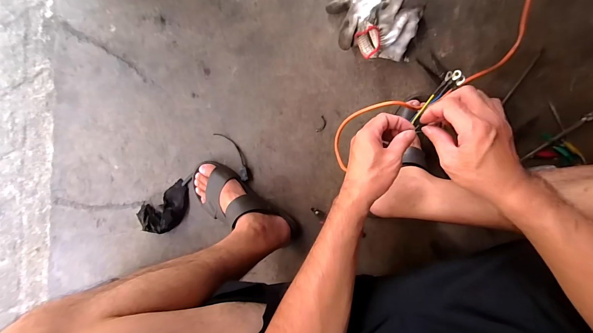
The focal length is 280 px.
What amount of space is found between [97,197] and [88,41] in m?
0.354

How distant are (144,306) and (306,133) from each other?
0.425 meters

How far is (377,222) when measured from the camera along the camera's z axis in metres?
0.621

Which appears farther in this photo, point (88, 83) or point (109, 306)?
point (88, 83)

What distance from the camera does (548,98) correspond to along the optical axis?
56.4 centimetres

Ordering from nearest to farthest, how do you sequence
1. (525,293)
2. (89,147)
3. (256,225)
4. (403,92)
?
1. (525,293)
2. (256,225)
3. (403,92)
4. (89,147)

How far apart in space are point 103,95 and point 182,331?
1.888ft

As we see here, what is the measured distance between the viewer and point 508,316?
33.9 centimetres

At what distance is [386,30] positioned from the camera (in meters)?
0.528

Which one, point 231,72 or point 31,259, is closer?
point 231,72

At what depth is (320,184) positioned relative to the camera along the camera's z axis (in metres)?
0.623

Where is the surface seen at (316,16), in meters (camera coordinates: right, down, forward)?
(0.041, -0.308, 0.579)

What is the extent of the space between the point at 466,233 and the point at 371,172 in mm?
372

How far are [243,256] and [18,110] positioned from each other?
689mm

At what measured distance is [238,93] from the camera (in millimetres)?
618

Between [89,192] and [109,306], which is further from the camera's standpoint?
[89,192]

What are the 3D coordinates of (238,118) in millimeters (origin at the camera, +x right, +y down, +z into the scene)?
(-126, -105, 623)

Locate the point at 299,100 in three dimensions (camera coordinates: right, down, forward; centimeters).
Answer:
(0.7, -14.1, 60.6)

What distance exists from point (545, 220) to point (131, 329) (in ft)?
1.350

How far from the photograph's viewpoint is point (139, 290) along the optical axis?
293 millimetres

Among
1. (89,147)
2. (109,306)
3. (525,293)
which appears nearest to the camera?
(109,306)

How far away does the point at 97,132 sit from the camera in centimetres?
64.4

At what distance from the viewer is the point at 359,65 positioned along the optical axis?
588 mm
